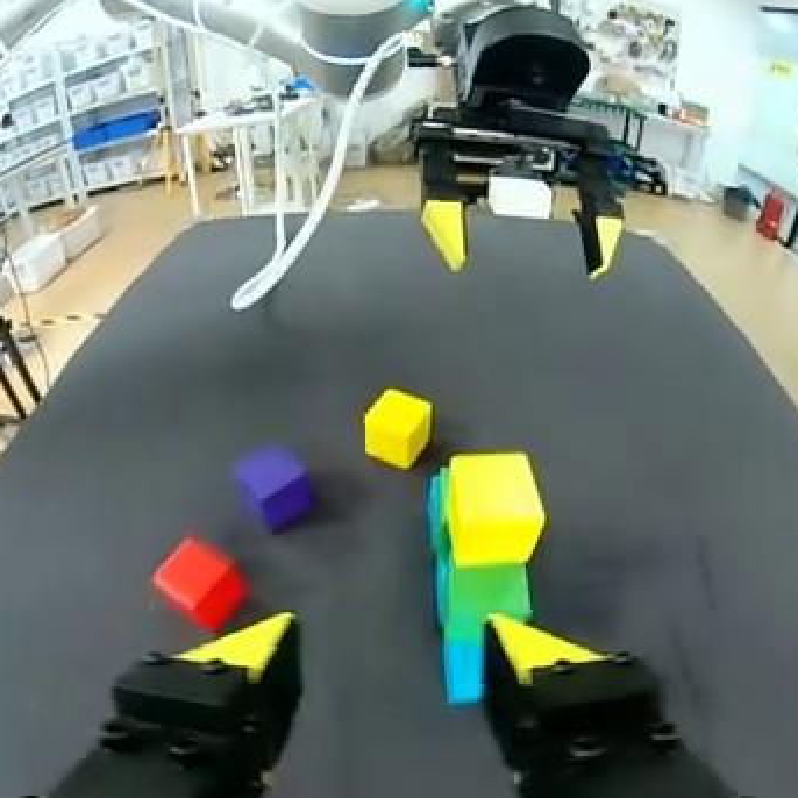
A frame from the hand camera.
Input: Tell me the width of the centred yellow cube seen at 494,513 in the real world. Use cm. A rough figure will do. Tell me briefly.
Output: It's about 3 centimetres across.
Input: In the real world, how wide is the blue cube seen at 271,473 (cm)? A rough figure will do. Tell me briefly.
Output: Around 3 centimetres, I'd say.
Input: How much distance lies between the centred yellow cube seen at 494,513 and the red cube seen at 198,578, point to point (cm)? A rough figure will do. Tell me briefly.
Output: Best guess: 14 centimetres.
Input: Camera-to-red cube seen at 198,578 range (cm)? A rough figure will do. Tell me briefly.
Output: It's roughly 21 centimetres from the lens.
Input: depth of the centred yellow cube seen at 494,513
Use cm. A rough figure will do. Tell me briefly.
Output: Somewhere near 17 centimetres.
